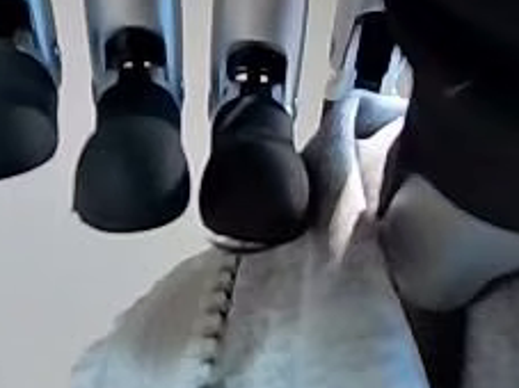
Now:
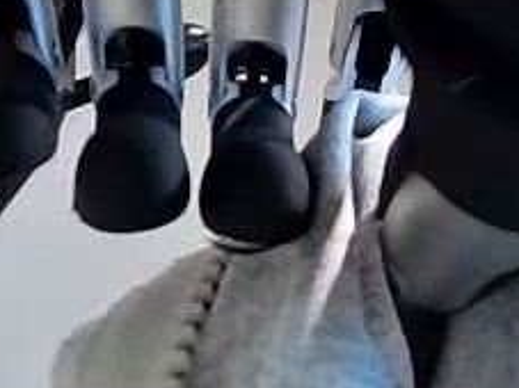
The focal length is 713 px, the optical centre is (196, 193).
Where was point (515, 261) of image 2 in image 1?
on the gripper
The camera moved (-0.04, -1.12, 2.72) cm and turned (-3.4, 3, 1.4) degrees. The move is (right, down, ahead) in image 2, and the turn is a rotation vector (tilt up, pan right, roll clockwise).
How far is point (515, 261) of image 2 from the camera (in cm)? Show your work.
In image 1: it moves with the camera, so can't triangulate
Depth ≈ 9.4 cm
